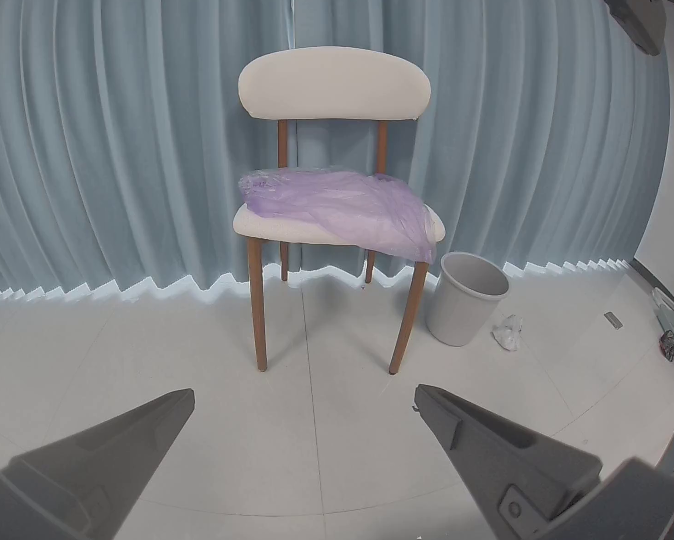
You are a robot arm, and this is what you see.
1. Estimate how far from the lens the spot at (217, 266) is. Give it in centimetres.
85.0
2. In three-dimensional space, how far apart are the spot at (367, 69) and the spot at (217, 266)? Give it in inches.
32.6
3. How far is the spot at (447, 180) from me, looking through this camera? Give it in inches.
32.1
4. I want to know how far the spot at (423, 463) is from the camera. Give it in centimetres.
44.8
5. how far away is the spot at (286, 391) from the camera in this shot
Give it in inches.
22.7
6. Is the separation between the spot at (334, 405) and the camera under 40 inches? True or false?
True.
